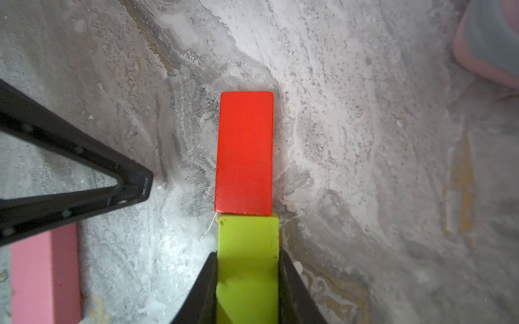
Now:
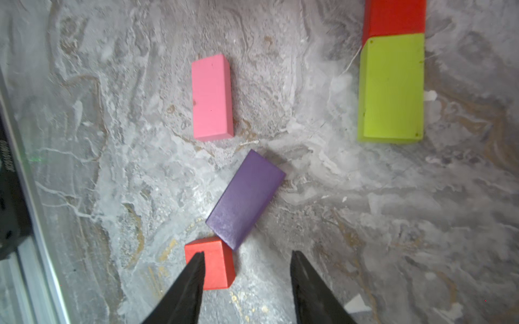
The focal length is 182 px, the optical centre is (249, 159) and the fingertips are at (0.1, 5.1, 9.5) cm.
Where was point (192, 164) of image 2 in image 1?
out of view
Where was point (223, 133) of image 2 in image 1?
out of view
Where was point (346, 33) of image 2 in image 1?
[205, 181]
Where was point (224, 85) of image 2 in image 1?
[50, 269]
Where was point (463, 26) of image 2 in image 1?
[321, 182]
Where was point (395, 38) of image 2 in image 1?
[243, 217]
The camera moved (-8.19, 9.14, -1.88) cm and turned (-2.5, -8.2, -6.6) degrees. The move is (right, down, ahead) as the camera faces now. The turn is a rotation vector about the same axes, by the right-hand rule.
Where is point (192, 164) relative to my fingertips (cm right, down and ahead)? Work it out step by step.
In image 1: out of view, so can't triangulate
Depth: about 15.3 cm
Right of the camera = (x - centre x) * depth / focal length = (192 - 249) * 15.3 / 182 = -4.8 cm
Down from the camera = (y - centre y) * depth / focal length = (164 - 159) * 15.3 / 182 = 0.4 cm
From the fingertips = (right, down, depth) - fingertips = (-4.8, 0.4, 15.3) - (0.1, 5.1, 9.5) = (-4.9, -4.7, 5.8) cm
Between the fingers? no
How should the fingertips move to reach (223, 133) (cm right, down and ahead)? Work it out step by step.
In image 1: out of view, so can't triangulate
Depth: about 13.4 cm
Right of the camera = (x - centre x) * depth / focal length = (223 - 249) * 13.4 / 182 = -1.9 cm
Down from the camera = (y - centre y) * depth / focal length = (133 - 159) * 13.4 / 182 = -1.9 cm
From the fingertips = (right, down, depth) - fingertips = (-1.9, -1.9, 13.4) - (0.1, 5.1, 9.5) = (-2.0, -7.0, 3.9) cm
Between the fingers? no
